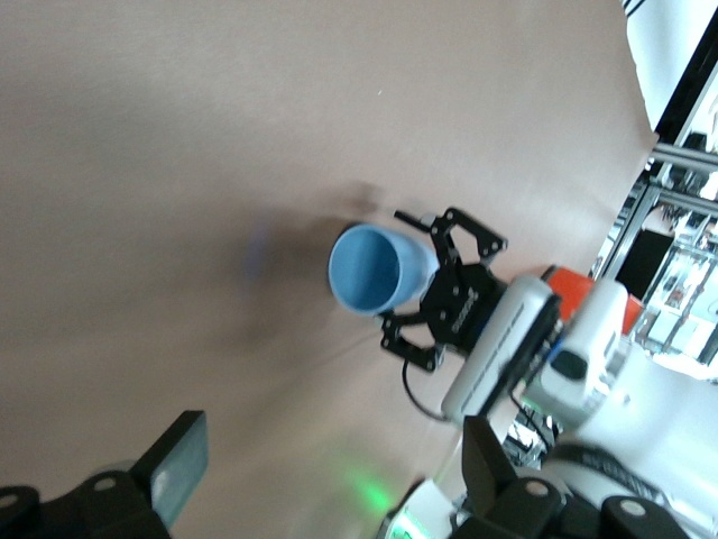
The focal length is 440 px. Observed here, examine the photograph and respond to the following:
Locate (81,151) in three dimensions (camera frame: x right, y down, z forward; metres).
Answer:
(-0.147, -0.065, 0.226)

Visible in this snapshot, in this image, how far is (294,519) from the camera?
23.14 inches

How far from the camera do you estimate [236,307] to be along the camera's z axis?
0.352 meters

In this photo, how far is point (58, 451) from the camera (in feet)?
0.947

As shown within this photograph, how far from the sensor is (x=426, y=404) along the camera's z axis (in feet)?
2.589

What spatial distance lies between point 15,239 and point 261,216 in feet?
0.500

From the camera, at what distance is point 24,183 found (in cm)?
21.4

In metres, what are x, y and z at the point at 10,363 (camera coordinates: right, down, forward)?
(-0.199, 0.050, 0.243)

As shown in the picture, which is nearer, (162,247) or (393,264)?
(162,247)

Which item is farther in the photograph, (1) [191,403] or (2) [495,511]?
(1) [191,403]

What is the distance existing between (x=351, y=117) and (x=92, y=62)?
191 mm

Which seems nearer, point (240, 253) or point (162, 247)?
point (162, 247)

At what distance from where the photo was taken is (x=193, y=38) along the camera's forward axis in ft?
0.797

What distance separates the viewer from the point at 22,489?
10.2 centimetres

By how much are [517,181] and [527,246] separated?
0.206 meters

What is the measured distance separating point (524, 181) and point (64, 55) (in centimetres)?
62.4

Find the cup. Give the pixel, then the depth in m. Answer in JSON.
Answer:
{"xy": [375, 270], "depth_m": 0.445}

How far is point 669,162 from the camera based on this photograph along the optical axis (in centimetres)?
130.7
